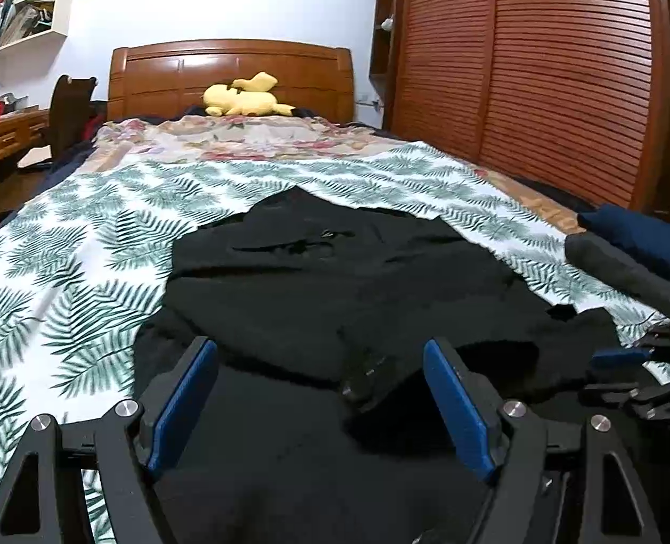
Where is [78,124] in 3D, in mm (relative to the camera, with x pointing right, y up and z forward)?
(-996, 573, 906)

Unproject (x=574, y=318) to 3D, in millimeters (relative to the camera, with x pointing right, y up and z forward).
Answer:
(240, -48, 266)

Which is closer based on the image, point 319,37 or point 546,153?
point 546,153

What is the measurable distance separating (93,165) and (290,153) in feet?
2.016

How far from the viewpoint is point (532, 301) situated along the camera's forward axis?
1.080 feet

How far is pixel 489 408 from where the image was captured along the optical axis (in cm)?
7.7

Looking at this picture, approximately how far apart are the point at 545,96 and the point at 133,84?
1.762 m

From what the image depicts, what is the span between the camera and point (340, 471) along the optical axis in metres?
0.165

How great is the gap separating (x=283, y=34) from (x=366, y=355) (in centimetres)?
188.0

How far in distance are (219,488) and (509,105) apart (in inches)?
46.75

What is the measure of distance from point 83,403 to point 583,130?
109.9cm

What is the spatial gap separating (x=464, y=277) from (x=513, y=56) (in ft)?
3.115

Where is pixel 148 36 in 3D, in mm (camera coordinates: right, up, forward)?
(-953, 1217, 1181)

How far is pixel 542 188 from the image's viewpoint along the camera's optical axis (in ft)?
2.452

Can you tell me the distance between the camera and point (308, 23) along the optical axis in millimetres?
1471

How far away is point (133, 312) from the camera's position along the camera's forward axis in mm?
264

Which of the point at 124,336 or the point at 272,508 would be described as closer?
the point at 272,508

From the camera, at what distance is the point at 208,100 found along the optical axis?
1303mm

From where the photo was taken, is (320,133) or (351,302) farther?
(320,133)

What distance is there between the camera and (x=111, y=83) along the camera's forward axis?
1.180 m

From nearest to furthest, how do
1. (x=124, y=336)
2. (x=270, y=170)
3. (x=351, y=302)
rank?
(x=124, y=336)
(x=351, y=302)
(x=270, y=170)

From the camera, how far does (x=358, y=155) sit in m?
0.968

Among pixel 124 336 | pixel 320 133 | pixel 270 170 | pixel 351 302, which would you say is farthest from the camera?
pixel 320 133
